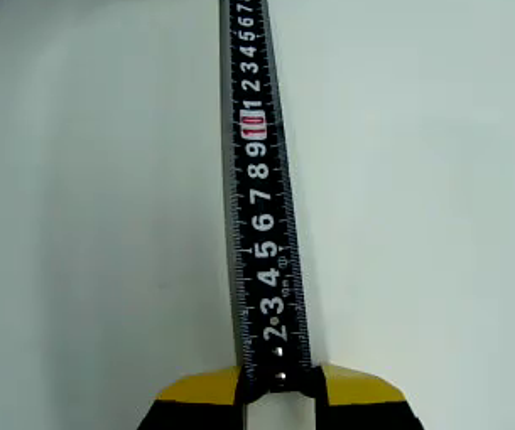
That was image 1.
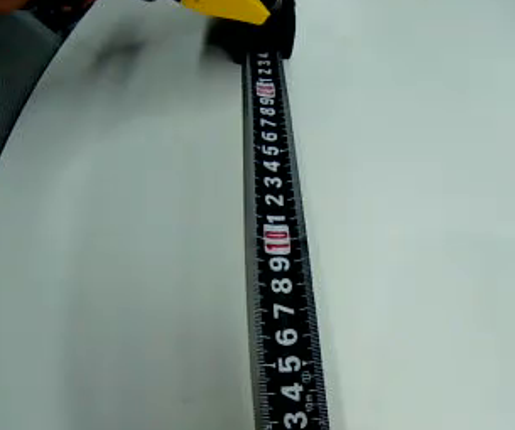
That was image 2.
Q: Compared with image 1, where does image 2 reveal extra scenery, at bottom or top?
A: top
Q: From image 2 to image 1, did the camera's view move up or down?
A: down
